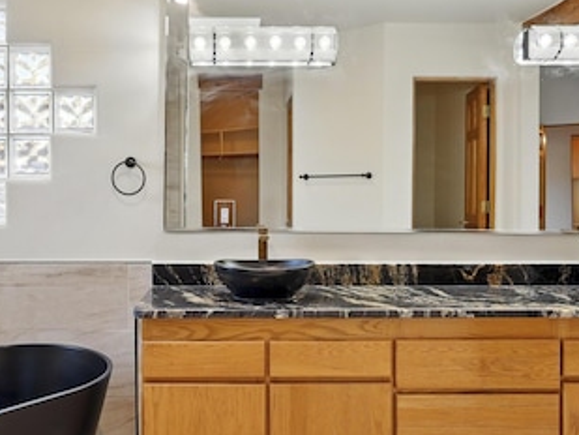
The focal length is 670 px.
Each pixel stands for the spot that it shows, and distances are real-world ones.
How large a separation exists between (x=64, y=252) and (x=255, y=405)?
3.97ft

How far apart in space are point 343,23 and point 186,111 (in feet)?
2.80

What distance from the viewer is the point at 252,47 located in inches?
122

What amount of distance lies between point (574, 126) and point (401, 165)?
33.5 inches

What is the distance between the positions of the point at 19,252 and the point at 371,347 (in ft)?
5.56

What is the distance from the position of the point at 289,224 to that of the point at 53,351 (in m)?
1.21

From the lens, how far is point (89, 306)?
122 inches

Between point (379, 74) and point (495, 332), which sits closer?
point (495, 332)

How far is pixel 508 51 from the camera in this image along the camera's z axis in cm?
323

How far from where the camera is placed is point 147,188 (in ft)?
10.2

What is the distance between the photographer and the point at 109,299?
10.2 feet

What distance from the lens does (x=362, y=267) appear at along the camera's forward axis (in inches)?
126

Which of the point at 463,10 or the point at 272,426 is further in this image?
the point at 463,10

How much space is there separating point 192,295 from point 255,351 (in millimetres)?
450

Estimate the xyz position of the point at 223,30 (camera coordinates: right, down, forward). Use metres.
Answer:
(-0.31, -0.87, 3.09)

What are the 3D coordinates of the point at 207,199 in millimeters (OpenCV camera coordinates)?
(-395, -85, 3138)

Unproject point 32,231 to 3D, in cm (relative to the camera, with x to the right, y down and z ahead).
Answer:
(-122, 7, 307)

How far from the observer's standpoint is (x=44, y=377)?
2.79 m

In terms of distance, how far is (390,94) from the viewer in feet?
10.4

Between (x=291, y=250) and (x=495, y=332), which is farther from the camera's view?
(x=291, y=250)

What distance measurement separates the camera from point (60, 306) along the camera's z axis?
3.08 m
